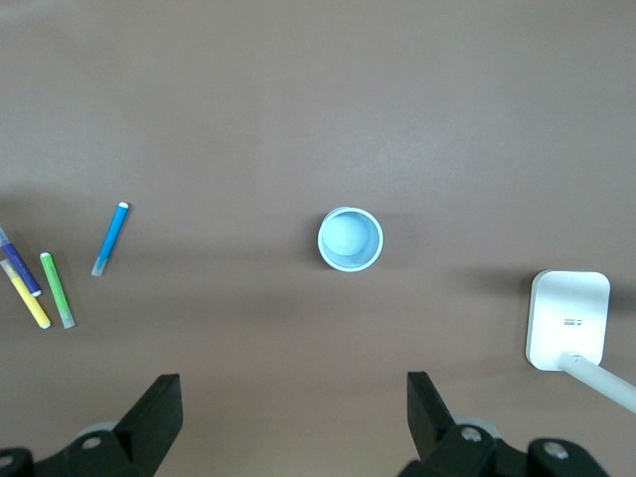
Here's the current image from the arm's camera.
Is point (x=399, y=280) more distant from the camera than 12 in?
Yep

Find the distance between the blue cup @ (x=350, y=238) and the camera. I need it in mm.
Around 622 mm

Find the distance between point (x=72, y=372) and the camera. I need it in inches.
Around 26.3 in

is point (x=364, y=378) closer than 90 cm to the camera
Yep

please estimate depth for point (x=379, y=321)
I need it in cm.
Around 64.5 cm

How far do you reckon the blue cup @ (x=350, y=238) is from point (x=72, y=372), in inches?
Around 21.2 in

